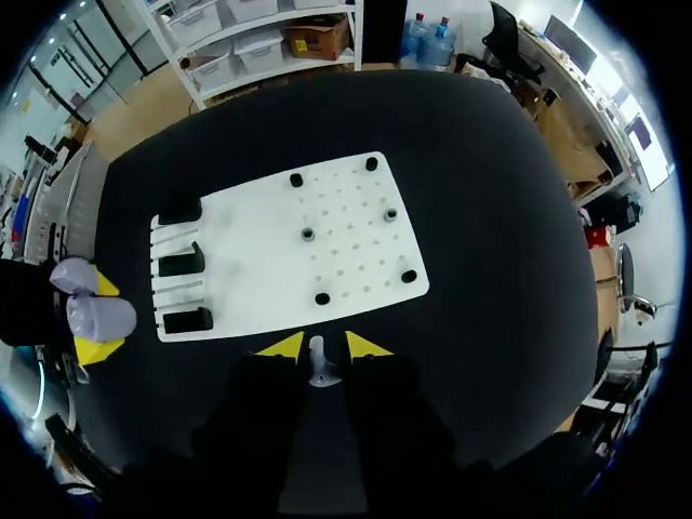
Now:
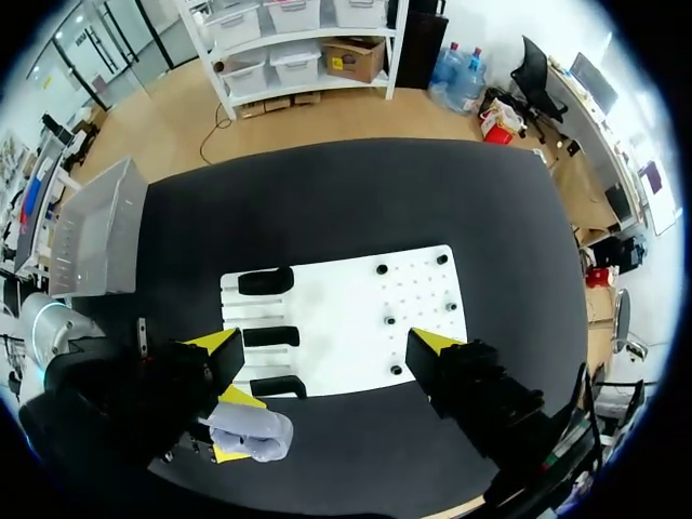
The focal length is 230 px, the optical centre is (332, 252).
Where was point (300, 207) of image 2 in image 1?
[223, 143]
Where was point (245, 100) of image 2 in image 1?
[215, 92]
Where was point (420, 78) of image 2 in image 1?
[388, 53]
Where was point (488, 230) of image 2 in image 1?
[435, 140]
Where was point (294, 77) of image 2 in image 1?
[260, 63]
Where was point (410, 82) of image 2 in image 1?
[378, 57]
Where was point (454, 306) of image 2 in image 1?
[394, 213]
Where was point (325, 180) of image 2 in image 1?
[250, 117]
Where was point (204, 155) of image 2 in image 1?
hidden
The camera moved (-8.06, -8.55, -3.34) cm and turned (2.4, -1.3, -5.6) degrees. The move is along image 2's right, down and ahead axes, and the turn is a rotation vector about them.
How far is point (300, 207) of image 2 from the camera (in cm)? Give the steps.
In image 1: (223, 143)
Lens distortion: too large to triangulate
Depth by eye: about 29.4 cm
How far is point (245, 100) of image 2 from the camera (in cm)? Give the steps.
In image 1: (215, 92)
Lens distortion: too large to triangulate
Depth by eye: about 120.7 cm
